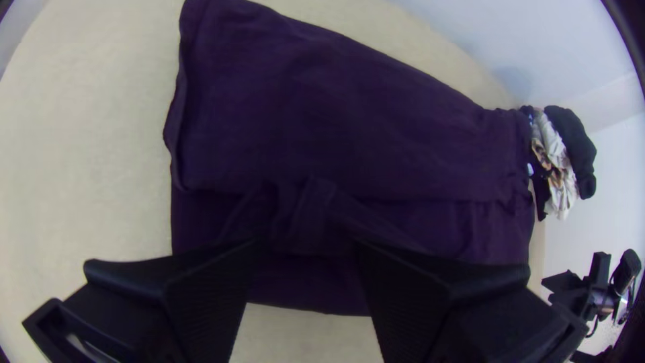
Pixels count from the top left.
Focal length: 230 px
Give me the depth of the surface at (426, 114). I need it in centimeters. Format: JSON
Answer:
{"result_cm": 20.5}
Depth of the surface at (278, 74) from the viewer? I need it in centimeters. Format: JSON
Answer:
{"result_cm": 13.8}
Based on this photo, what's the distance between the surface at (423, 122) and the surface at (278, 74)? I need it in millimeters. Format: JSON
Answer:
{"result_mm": 148}
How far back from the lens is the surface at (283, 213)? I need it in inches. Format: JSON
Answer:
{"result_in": 5.1}
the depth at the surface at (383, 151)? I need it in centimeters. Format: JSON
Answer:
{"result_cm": 17.0}
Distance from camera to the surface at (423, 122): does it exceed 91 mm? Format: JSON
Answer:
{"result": true}
